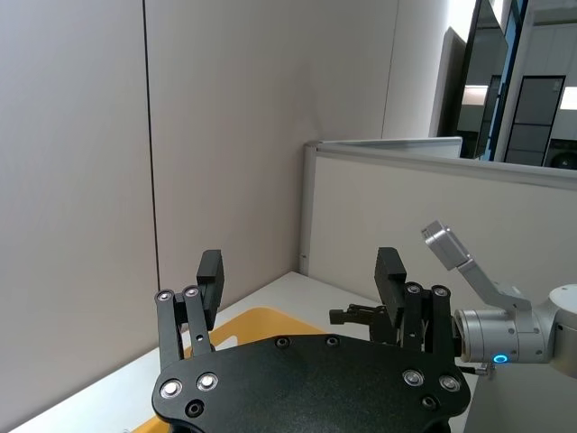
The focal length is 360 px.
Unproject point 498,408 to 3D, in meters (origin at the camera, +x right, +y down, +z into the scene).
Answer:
(0.450, 0.407, 0.750)

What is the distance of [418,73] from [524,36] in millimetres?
2850

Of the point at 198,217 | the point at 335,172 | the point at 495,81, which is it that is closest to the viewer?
the point at 198,217

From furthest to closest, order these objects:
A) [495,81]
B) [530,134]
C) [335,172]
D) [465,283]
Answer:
[530,134]
[495,81]
[335,172]
[465,283]

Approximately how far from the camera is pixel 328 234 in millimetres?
937

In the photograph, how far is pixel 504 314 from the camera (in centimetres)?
37.5

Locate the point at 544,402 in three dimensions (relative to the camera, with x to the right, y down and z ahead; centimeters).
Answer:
(51.0, 36.6, 69.7)

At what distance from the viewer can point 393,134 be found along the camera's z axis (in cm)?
141.0

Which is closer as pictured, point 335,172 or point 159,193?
point 159,193

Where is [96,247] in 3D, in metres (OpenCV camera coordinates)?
(-0.278, 0.044, 0.515)

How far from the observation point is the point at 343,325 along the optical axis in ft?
2.540

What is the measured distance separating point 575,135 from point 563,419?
3678 mm

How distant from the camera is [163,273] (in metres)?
0.635

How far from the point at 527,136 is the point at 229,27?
3662mm

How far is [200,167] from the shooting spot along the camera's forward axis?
2.098 ft

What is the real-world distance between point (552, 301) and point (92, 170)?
1.873 feet

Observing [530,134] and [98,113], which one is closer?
[98,113]

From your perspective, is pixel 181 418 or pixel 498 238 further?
pixel 498 238

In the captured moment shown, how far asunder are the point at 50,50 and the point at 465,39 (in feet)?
6.864

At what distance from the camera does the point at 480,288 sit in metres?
0.359

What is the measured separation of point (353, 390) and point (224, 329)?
18.36 inches

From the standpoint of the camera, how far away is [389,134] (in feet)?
4.530

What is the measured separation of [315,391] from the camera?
0.117 meters
